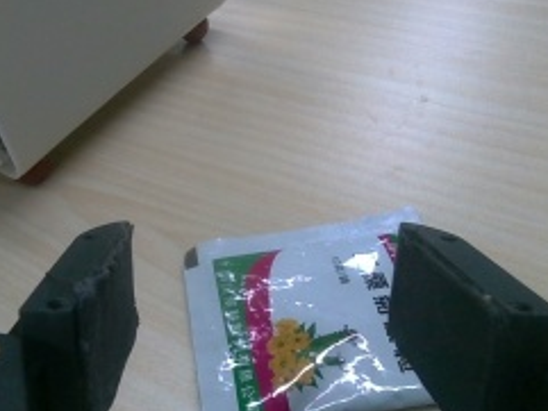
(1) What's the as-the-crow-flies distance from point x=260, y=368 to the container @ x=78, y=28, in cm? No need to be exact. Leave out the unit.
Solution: 14
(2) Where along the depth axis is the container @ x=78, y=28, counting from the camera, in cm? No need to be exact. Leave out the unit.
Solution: 18
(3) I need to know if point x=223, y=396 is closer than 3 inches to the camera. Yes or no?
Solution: no
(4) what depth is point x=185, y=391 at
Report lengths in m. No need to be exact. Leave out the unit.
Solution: 0.14
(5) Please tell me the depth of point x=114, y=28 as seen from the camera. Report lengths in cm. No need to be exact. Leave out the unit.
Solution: 19
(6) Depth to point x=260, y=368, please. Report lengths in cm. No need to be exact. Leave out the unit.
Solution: 14
